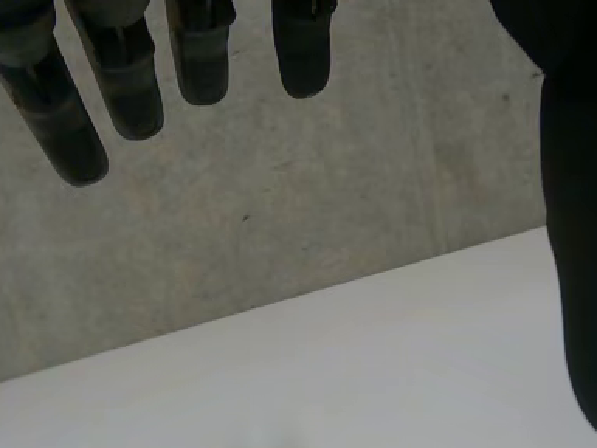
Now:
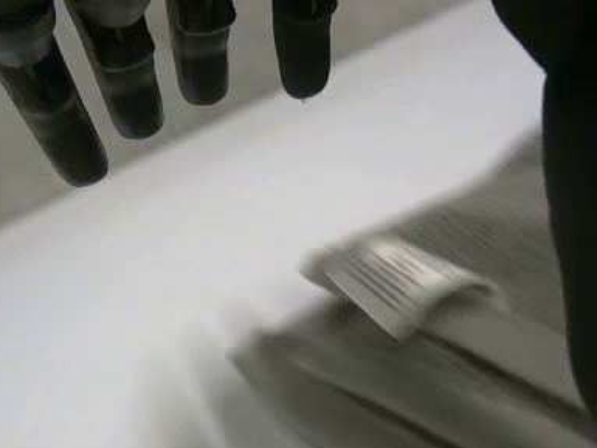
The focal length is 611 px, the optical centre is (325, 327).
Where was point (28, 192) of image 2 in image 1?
[295, 278]
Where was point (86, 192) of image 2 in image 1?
[346, 289]
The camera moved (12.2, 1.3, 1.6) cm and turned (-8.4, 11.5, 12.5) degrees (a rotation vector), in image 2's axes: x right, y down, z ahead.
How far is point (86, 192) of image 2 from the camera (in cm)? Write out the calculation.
In image 1: (346, 289)
Lens distortion: small
Without the rotation = (346, 289) rotated by (8.4, -11.5, -12.5) degrees = (203, 207)
Parallax in x = 203 - 86 = 117 px
Pixels from centre = 203 - 325 = -122 px
Depth = (focal length × move right - pixels from centre × move ahead) / parallax = (611 × 12.2 - (-122) × 1.6) / 117 = (7454.2 - (-195.2)) / 117 = 7649.4 / 117 = 65.4 cm
